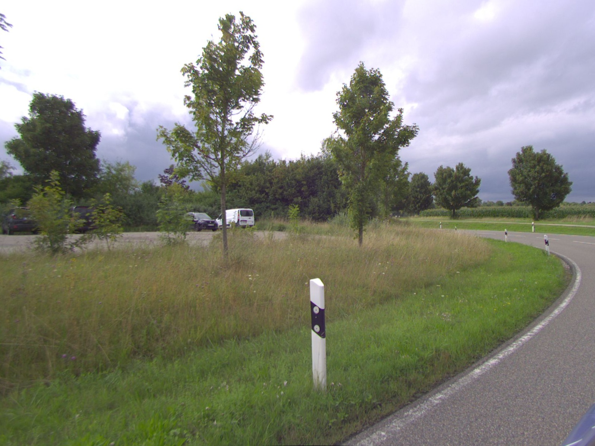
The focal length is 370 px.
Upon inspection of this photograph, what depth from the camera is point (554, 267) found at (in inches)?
445

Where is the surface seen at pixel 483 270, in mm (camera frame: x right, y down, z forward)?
(6108, 1511, 11914)

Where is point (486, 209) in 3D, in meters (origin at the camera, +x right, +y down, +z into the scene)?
(39.18, -2.72, 75.02)

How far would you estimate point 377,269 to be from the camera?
34.6 ft

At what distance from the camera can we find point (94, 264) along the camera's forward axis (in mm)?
8566

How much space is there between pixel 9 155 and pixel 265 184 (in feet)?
72.7

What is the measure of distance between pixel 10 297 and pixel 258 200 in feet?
109

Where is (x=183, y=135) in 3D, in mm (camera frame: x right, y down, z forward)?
(-3068, -2301, 10110)

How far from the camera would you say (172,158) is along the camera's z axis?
916 centimetres

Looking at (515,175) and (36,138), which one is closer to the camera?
(36,138)

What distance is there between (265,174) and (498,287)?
1307 inches

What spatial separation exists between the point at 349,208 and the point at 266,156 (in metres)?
34.3

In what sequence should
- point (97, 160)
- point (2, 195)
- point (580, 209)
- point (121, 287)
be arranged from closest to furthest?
point (121, 287) < point (2, 195) < point (97, 160) < point (580, 209)

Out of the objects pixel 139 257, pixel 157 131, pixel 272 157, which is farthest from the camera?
pixel 272 157

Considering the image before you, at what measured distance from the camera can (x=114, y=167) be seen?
36.8 m

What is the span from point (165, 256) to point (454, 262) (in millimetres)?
8581

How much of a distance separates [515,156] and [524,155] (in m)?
1.33

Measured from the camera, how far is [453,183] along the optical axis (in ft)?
218

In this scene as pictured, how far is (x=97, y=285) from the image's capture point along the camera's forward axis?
24.3 feet

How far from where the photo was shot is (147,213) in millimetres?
31937

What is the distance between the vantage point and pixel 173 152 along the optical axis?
30.0 ft

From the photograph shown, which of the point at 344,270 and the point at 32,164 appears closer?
the point at 344,270
